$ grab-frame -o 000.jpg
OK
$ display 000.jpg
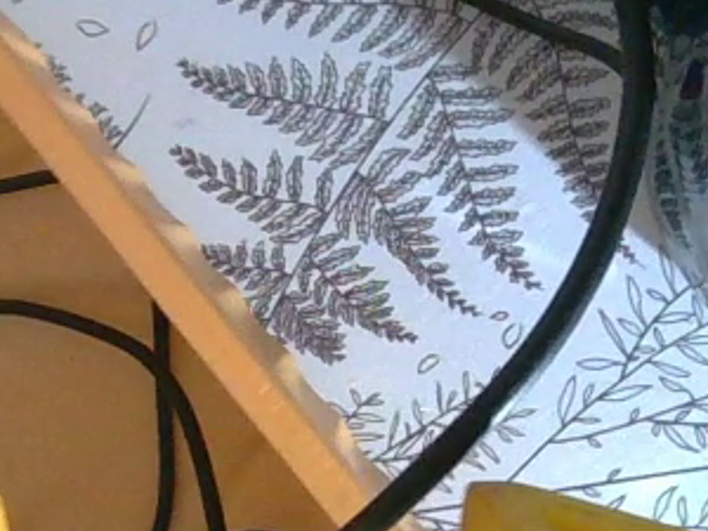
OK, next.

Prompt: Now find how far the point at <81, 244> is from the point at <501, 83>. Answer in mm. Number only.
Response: 90

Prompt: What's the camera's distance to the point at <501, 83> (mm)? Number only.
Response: 180

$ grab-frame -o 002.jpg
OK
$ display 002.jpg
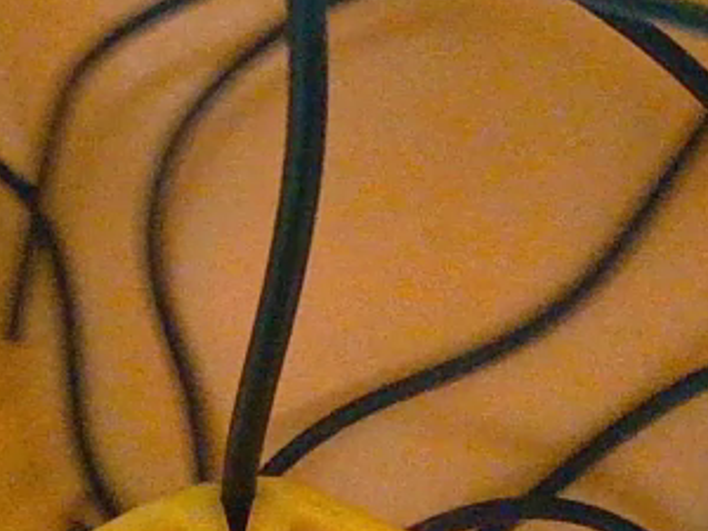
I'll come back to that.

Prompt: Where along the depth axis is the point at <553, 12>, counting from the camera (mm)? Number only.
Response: 135

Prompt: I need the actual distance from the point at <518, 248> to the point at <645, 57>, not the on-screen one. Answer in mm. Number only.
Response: 32

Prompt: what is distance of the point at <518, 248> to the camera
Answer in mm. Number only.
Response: 141

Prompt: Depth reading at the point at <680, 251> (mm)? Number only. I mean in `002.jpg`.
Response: 137

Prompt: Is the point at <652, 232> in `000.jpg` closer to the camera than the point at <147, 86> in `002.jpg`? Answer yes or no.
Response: No

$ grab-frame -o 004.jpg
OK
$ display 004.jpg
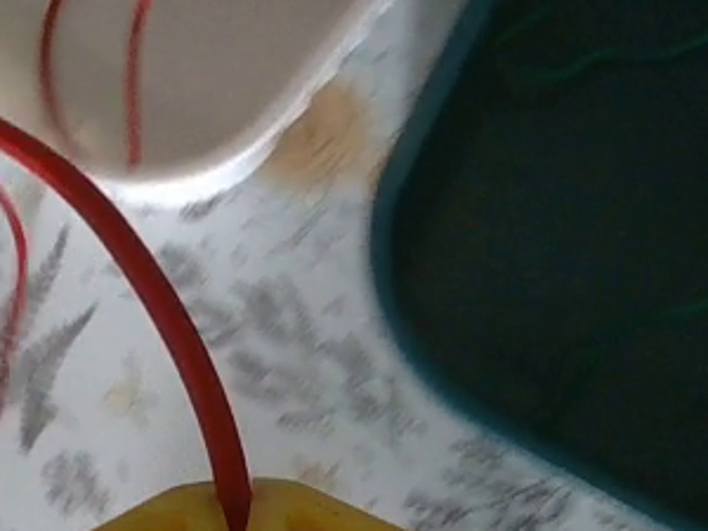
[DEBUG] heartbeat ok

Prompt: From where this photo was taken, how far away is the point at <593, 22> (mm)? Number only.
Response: 306

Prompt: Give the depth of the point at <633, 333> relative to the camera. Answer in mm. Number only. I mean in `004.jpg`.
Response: 289

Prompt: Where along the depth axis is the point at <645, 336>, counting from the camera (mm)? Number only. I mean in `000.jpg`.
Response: 181

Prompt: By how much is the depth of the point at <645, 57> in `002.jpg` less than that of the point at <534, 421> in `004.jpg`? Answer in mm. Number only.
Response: 149

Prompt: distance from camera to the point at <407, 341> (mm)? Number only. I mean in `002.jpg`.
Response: 145

